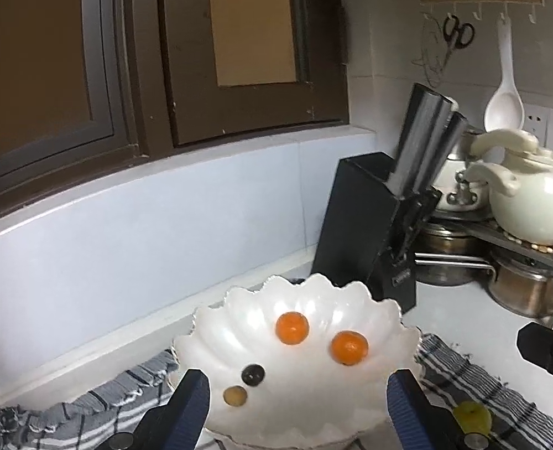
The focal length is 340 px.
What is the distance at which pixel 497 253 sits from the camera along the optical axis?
45.6cm

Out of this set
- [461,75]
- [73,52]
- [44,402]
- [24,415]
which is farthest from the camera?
[461,75]

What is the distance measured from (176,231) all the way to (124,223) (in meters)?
0.075

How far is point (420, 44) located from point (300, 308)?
21.73 inches

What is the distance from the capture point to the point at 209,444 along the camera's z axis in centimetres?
30.4

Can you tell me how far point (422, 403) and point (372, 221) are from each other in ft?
1.137

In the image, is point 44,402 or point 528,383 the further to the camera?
point 44,402

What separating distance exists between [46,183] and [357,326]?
19.50 inches

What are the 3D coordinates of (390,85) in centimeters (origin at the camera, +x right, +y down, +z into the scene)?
(21.3, -28.1, 60.2)

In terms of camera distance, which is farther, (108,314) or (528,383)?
(108,314)

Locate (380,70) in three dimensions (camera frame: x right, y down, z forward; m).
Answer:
(0.189, -0.304, 0.584)

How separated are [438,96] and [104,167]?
44.3 cm

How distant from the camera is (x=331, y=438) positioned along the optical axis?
0.913 feet

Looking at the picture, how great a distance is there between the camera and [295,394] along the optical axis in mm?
356

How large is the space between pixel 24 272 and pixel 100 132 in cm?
25.1

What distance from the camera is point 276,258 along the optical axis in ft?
1.857

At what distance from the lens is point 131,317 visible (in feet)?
1.425

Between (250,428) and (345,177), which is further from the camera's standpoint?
(345,177)

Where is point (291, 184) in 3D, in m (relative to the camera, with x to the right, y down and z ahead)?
(0.023, -0.066, 0.541)

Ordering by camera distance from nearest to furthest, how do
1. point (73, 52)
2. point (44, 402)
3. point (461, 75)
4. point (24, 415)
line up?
point (24, 415), point (44, 402), point (73, 52), point (461, 75)

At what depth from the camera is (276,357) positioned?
416mm

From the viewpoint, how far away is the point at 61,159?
0.448 metres

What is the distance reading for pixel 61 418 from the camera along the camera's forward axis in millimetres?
324
